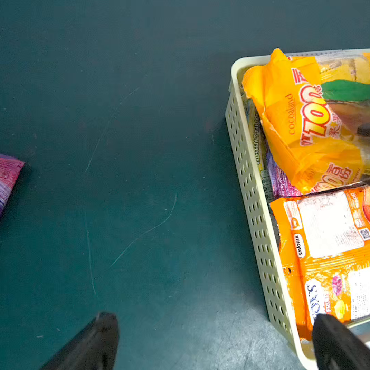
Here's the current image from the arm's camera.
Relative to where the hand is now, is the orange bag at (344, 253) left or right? Right
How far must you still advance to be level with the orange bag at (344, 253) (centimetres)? 12.7 cm
